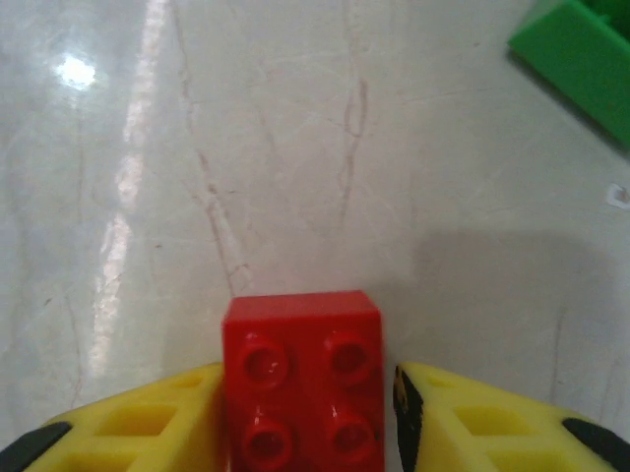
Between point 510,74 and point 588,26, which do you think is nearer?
point 588,26

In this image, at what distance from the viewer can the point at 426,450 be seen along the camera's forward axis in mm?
63

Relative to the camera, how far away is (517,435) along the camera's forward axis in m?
0.06

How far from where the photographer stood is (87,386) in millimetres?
91

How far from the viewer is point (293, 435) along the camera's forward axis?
76mm

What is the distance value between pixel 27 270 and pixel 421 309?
9.3 centimetres

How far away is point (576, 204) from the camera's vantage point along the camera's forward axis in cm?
9.7

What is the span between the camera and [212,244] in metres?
0.09

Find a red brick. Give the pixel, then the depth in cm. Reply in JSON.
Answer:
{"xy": [302, 334], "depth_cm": 7.5}

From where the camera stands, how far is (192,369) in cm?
8.5

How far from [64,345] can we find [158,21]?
0.08 metres

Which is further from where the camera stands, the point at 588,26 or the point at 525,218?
the point at 525,218

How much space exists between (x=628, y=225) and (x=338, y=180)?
0.251 feet

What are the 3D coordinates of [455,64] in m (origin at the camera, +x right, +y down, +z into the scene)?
(0.034, -0.041, 0.091)

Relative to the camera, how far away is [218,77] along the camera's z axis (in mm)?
87

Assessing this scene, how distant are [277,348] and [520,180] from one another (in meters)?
0.07

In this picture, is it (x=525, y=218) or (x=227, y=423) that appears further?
(x=525, y=218)

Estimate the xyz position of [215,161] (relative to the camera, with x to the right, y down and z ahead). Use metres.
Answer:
(-0.022, -0.017, 0.088)
